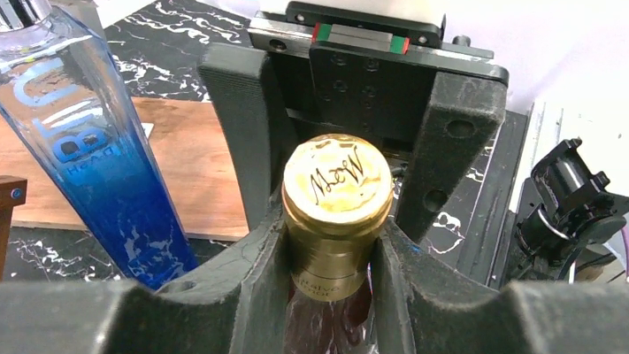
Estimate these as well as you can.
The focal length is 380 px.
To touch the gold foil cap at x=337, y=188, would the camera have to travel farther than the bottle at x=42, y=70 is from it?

No.

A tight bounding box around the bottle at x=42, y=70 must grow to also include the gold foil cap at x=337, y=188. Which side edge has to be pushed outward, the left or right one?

Right.

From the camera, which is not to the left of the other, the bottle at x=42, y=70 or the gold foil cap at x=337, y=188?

The gold foil cap.

